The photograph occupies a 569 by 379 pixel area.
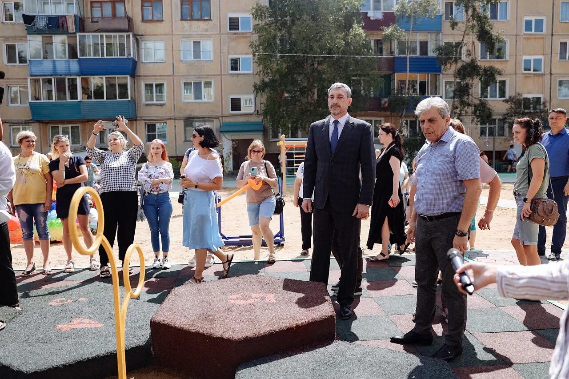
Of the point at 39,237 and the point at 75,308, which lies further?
the point at 39,237

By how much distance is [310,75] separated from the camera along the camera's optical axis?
29203 millimetres

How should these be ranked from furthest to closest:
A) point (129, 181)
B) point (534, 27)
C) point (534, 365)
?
point (534, 27) > point (129, 181) > point (534, 365)

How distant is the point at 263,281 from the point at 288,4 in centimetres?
2714

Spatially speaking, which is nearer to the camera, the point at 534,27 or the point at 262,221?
the point at 262,221

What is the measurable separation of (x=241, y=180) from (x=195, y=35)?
2774cm

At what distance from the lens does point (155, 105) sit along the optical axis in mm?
32656

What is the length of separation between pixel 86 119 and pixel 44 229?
27.3 m

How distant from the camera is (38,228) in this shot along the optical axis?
21.2 ft

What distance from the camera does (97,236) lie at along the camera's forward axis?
2.65 metres

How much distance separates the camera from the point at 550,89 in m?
34.0

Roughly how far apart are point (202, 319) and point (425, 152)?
215 cm

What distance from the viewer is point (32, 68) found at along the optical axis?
30.8 metres

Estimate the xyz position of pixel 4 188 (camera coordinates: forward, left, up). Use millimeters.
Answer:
(4477, 2563, 8)

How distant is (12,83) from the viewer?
3186 cm

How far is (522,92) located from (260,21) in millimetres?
18778

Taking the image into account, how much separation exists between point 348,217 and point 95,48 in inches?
1204

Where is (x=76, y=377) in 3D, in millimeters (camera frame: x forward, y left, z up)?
(3395, 1443, -1306)

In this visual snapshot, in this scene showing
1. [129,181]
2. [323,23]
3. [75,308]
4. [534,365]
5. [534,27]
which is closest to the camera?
[534,365]

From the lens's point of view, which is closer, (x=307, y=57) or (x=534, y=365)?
(x=534, y=365)

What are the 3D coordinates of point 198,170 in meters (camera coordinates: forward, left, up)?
(5.58, 0.98, 0.22)

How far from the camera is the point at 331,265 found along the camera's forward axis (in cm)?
659

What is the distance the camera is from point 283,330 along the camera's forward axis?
136 inches
